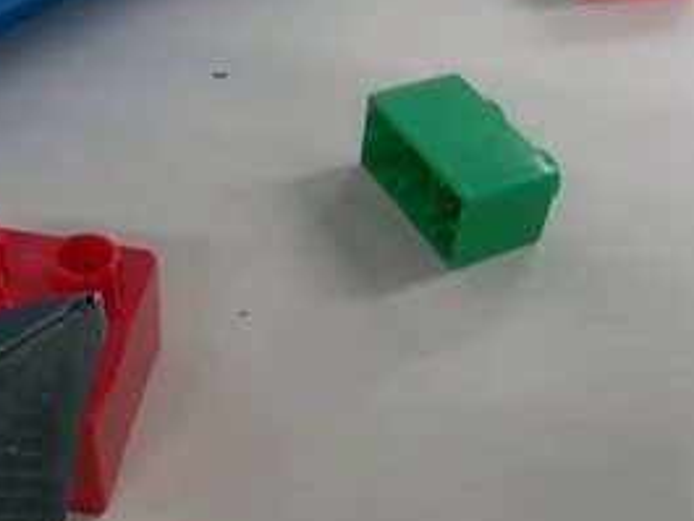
How far is the green brick at (462, 174) from where the picture was taken? Tell me briefly. 0.164 m.
Is the green brick at (462, 174)'s width bigger than 0.041 m? No
Please estimate the real-world length of the green brick at (462, 174), taking its longest visible dimension. Tell me briefly. 0.035 m, roughly.
